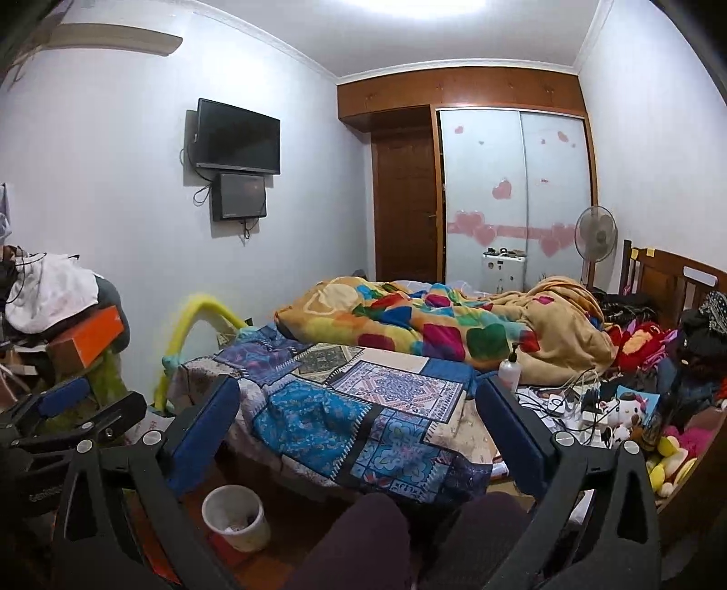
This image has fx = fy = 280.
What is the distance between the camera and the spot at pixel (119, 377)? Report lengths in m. It's 0.664 m away.
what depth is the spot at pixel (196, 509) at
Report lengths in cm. Maybe 67.8 cm.
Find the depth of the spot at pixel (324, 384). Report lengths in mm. Approximately 739 mm.
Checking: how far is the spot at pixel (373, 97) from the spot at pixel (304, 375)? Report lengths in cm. About 279.1 cm.
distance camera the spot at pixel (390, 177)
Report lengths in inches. About 122.4 in.
